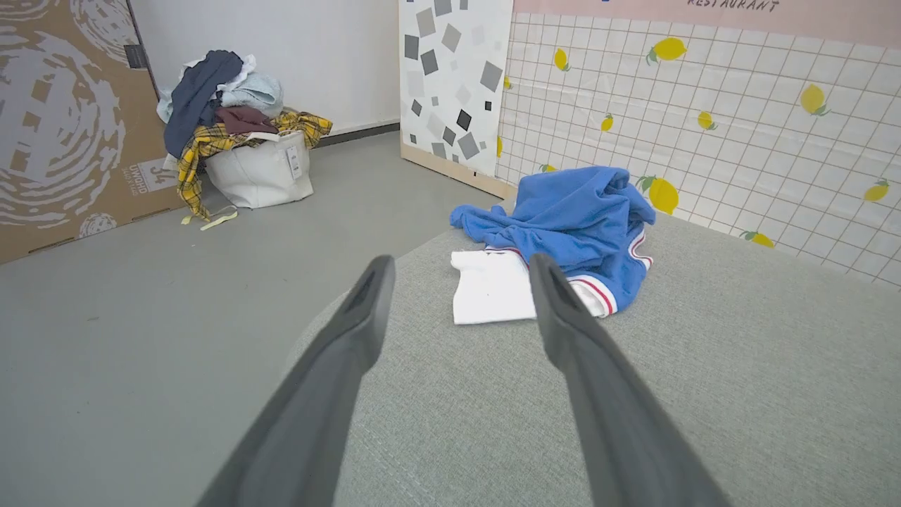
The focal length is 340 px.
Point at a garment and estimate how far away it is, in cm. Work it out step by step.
Position in the image: (217, 69)
Endpoints: (169, 152), (222, 50)
Size in the image = sqrt((222 - 169)**2 + (152 - 50)**2) = 115 px
Real size ~ 37.6 cm
Depth = focal length * real size / size in the image = 340 * 37.6 / 115 = 111.2 cm
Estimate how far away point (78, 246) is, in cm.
109.2
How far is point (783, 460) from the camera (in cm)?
20.9
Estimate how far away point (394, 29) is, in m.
1.801
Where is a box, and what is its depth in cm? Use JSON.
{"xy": [86, 180], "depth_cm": 106.5}
